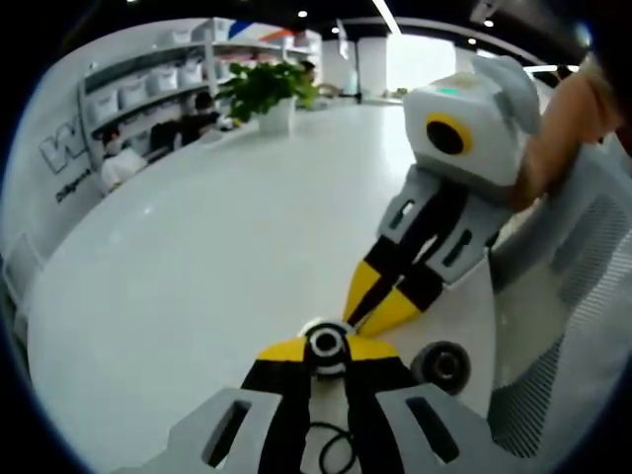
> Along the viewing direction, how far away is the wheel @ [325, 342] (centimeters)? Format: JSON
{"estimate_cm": 11.7}
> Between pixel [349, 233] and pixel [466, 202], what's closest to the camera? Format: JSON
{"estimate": "pixel [466, 202]"}
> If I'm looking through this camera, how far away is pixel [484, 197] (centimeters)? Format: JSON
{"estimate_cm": 9.7}
